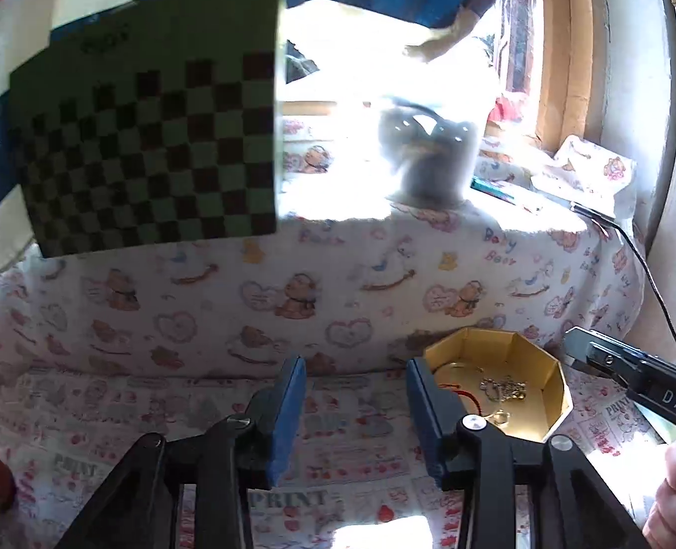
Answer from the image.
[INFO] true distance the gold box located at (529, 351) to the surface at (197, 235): 26.4 centimetres
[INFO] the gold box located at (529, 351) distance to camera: 22.1 centimetres
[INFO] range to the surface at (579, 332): 14.3 centimetres
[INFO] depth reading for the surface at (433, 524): 13.7 centimetres
